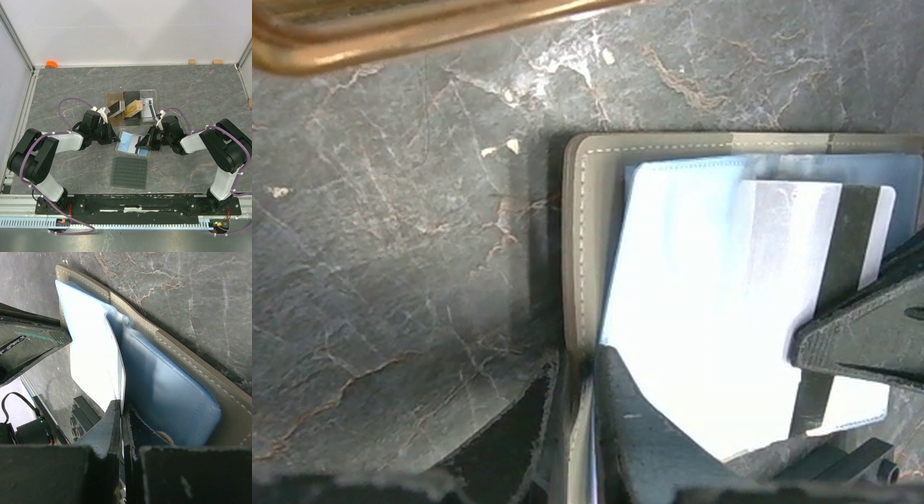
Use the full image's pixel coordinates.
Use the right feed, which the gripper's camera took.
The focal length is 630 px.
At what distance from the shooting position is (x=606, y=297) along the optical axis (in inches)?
5.99

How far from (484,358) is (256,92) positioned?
70 mm

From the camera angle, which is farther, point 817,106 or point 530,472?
point 817,106

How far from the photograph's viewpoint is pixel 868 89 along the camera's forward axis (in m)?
0.208

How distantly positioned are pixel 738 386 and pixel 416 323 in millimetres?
102

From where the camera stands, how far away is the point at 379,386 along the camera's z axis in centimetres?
12.7

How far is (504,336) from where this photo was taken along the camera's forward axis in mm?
142

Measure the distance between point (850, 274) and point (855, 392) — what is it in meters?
0.052

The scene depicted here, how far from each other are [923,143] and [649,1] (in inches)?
5.50

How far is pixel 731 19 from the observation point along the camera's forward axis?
0.542ft

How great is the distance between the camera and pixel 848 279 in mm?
194

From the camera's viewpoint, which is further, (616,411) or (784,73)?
(784,73)

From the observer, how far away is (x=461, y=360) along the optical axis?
0.137 m

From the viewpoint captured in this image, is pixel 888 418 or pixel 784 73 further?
pixel 888 418

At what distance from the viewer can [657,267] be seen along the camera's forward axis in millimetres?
158

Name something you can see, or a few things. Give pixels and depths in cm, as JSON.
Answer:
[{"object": "white-silver credit card", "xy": [792, 267], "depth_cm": 18.3}]

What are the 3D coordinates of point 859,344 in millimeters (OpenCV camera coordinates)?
(83, 28, 189)

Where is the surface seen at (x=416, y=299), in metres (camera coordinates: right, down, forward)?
(-0.035, 0.010, 0.128)
